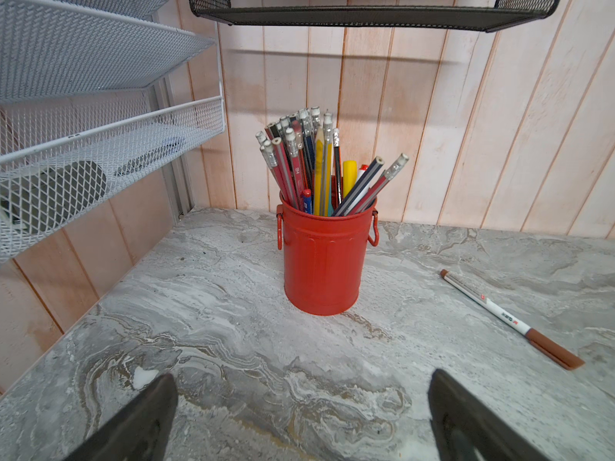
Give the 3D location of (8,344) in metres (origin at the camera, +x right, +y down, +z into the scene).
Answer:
(-0.294, 0.105, 0.244)

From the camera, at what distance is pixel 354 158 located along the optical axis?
44.7cm

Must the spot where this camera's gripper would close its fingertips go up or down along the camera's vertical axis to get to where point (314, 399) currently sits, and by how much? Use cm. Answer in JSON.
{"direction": "down", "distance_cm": 7.6}

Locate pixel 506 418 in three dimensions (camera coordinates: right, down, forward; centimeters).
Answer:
(15.4, 13.7, 20.2)

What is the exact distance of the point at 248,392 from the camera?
20.9 centimetres

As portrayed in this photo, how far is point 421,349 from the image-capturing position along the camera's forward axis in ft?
0.816

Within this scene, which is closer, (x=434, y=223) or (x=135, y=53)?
(x=135, y=53)

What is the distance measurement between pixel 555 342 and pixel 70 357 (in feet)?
1.523

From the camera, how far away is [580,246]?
15.77 inches

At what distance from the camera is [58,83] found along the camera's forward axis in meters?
0.238

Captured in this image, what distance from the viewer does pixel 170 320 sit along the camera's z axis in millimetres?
263

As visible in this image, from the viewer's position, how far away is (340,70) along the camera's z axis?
0.396 meters

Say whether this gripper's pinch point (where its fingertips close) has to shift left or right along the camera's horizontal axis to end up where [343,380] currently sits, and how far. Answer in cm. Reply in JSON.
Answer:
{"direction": "right", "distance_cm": 3.3}

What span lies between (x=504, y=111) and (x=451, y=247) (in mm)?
209

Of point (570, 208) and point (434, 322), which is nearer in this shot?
point (434, 322)

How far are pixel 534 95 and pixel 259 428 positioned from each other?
522 mm

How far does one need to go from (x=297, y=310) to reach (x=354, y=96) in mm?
317

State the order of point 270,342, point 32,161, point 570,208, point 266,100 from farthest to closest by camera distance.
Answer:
point 570,208 > point 266,100 > point 270,342 > point 32,161

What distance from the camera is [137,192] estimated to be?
1.310ft

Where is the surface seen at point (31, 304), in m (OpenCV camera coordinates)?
(-0.291, 0.072, 0.262)

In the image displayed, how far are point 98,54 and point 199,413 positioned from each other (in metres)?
0.296

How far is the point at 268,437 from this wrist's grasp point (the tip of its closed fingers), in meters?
0.129

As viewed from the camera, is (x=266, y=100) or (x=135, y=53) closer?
(x=135, y=53)

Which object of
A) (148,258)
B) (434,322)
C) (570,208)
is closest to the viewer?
(434,322)

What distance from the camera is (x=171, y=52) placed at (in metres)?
0.297

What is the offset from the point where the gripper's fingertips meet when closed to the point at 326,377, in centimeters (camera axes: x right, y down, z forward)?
(1.9, 6.7, 12.8)

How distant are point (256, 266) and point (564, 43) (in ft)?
1.617
